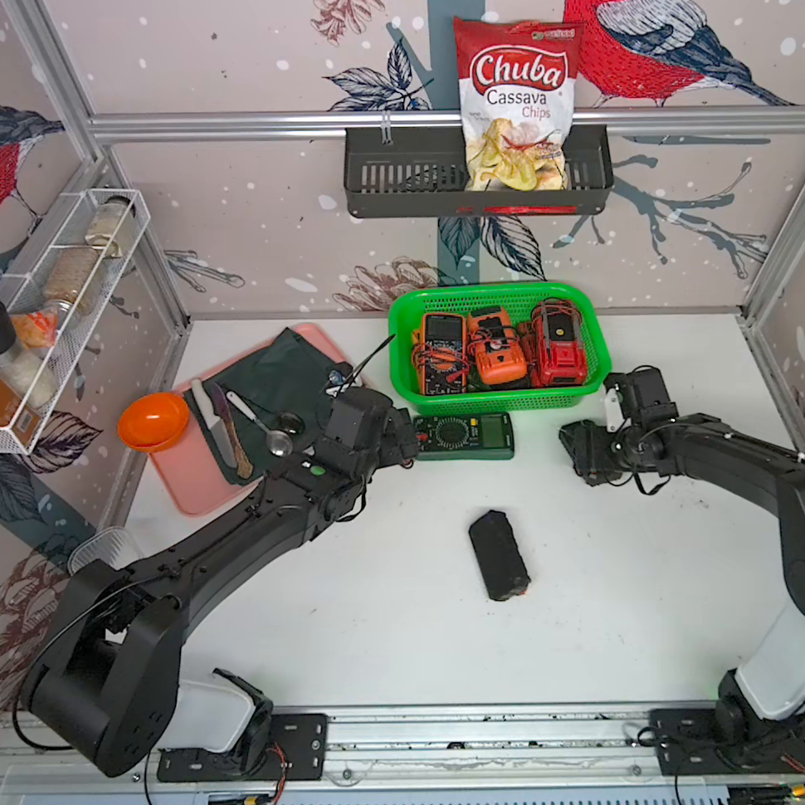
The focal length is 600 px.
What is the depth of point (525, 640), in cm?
83.7
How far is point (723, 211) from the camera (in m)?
1.119
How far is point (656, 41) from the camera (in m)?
0.889
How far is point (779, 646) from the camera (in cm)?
59.0
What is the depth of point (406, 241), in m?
1.152
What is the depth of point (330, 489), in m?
0.611
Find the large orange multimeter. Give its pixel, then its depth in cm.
(499, 355), 104.3 cm
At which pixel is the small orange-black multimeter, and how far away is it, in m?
(440, 342), 1.061 m
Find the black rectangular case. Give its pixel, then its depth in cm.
(504, 572), 87.0 cm
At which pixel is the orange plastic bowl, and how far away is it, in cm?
(154, 421), 103.3 cm
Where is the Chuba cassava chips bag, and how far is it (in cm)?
(518, 77), 82.8 cm
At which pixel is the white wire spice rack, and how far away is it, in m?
(28, 331), 0.695 m
